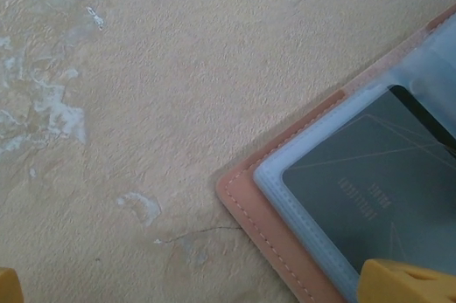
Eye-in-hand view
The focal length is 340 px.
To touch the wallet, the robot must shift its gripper 0.088 m right, 0.049 m up and 0.057 m forward.
